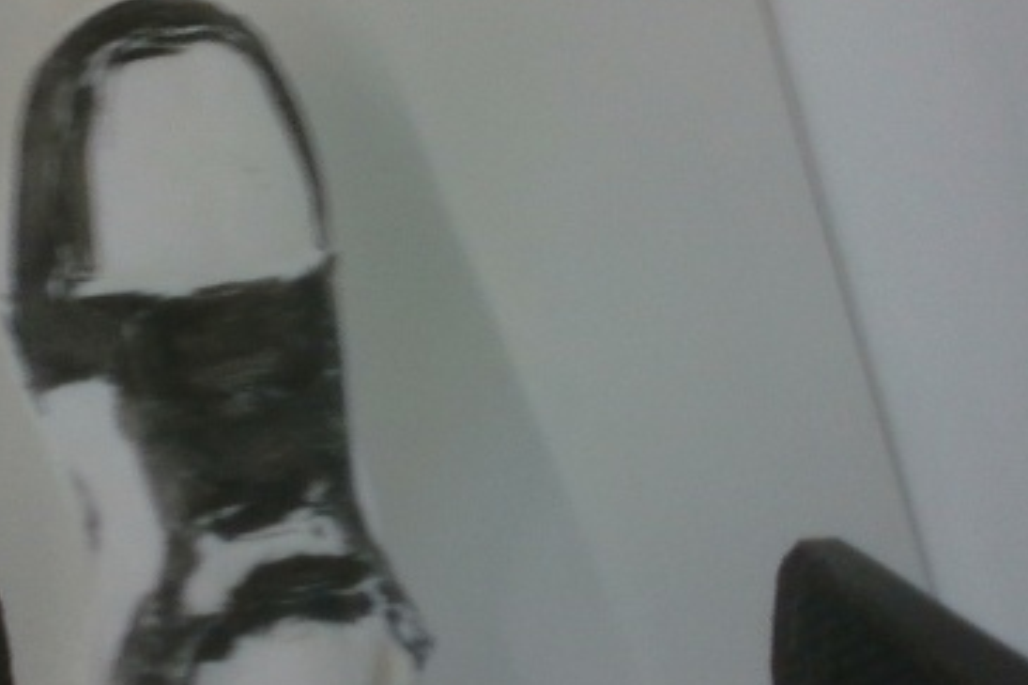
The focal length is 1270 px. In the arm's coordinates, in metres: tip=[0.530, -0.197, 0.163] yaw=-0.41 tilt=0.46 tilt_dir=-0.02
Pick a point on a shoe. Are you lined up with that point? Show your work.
Shoe: pixel (209, 443)
Spot straight below the gripper: (184, 437)
Offset right in the picture ≈ 0.004 m
Offset up in the picture ≈ -0.002 m
Picture right, in the arm's axes = (cos(yaw), sin(yaw)) = (cos(-0.41), sin(-0.41)) = (0.917, -0.399)
Picture up, in the arm's axes = (-sin(yaw), cos(yaw)) = (0.399, 0.917)
Move = offset right * picture right + offset up * picture up = 0.004 * (0.917, -0.399) + (-0.002) * (0.399, 0.917) = (0.003, -0.003) m
New position = tip + move = (0.530, -0.197) + (0.003, -0.003) = (0.533, -0.200) m
Distance to move = sqrt(0.003^2 + (-0.003)^2) = 0.004 m
Lined up (within 0.02 m)? 0.004 < 0.02, so yes
